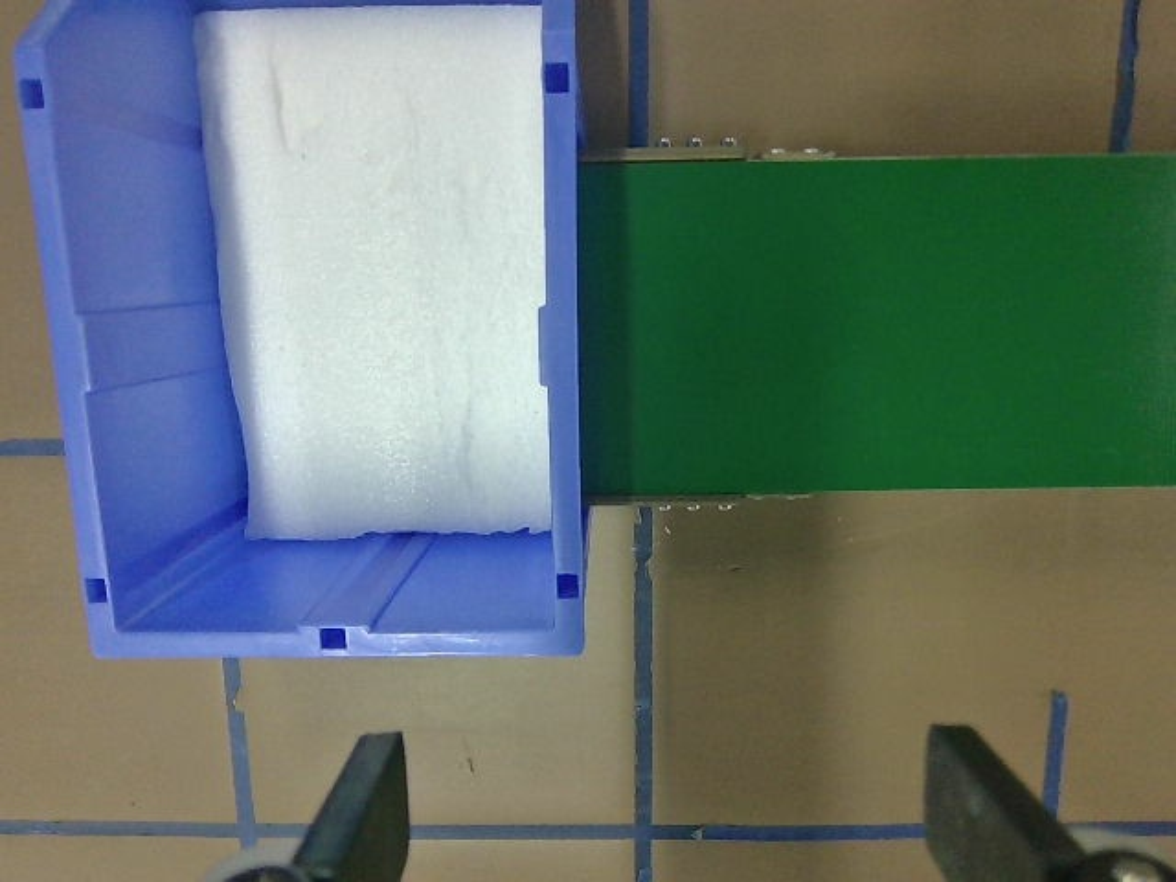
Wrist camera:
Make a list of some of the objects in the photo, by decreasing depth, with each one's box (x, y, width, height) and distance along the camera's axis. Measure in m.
- white foam sheet: [195, 6, 356, 532], 0.409 m
- green conveyor belt: [581, 156, 595, 342], 0.383 m
- blue plastic bin: [17, 0, 569, 658], 0.345 m

